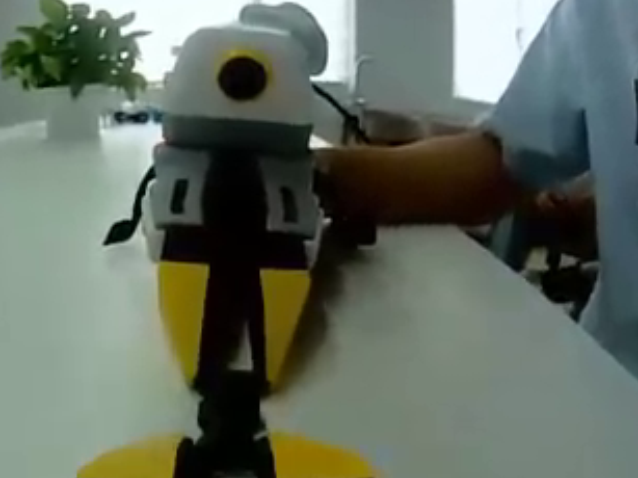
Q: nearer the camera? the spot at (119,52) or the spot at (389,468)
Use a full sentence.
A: For the spot at (119,52) versus the spot at (389,468), closer to the camera is the spot at (389,468).
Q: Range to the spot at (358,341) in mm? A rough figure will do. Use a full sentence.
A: The depth of the spot at (358,341) is 203 mm.
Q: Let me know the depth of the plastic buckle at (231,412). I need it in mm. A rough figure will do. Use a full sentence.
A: From the viewpoint of this photo, the plastic buckle at (231,412) is 129 mm away.
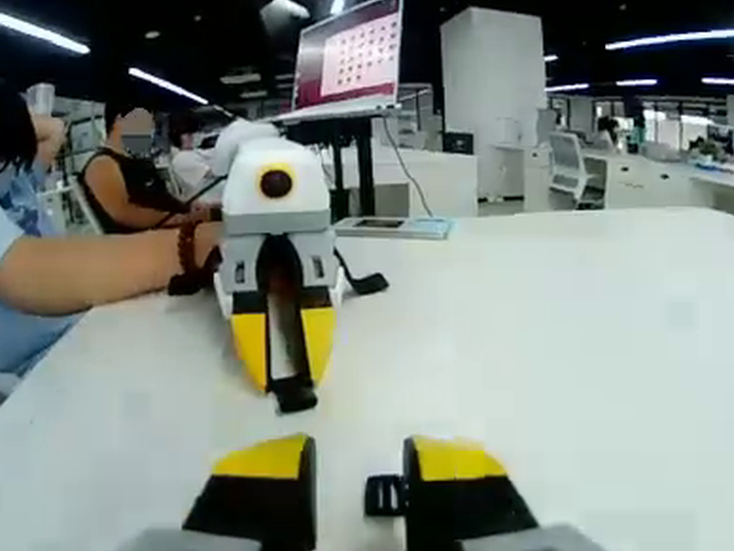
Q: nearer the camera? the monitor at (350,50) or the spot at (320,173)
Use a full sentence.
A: For the monitor at (350,50) versus the spot at (320,173), closer to the camera is the spot at (320,173).
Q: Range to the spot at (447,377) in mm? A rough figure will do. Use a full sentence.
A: The depth of the spot at (447,377) is 214 mm.
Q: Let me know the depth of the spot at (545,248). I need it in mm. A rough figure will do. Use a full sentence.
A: From the viewpoint of this photo, the spot at (545,248) is 426 mm away.
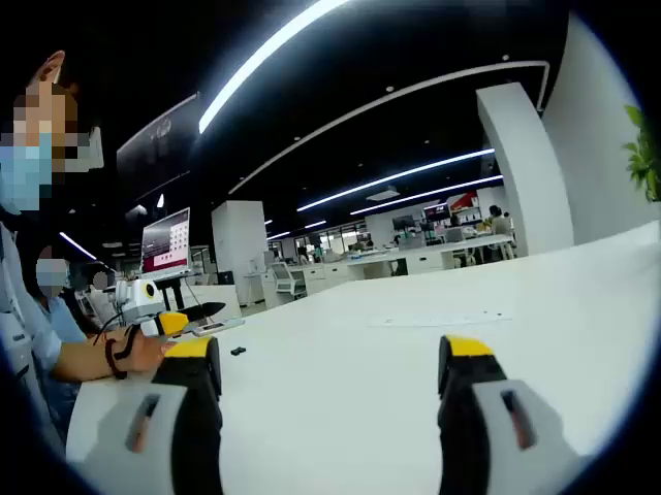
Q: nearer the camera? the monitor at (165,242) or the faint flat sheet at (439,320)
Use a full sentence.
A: For the monitor at (165,242) versus the faint flat sheet at (439,320), closer to the camera is the faint flat sheet.
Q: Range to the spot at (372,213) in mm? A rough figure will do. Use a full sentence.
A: The depth of the spot at (372,213) is 4913 mm.
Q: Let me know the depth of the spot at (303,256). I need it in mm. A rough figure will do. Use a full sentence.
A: From the viewpoint of this photo, the spot at (303,256) is 4924 mm away.
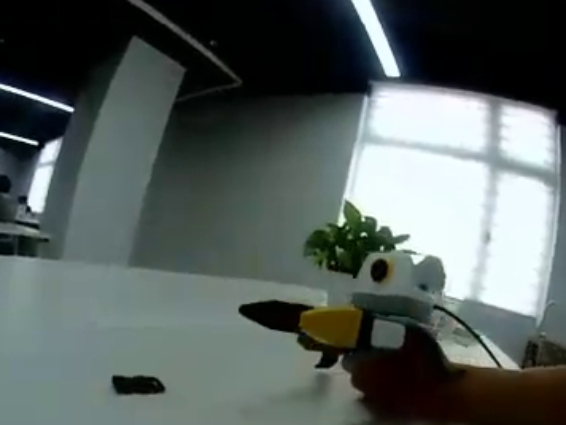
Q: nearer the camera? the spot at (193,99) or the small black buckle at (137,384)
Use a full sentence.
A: For the spot at (193,99) versus the small black buckle at (137,384), closer to the camera is the small black buckle at (137,384).
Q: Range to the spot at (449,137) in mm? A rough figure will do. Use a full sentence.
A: The depth of the spot at (449,137) is 2319 mm.
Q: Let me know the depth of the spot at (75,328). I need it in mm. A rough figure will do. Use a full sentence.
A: From the viewpoint of this photo, the spot at (75,328) is 312 mm away.
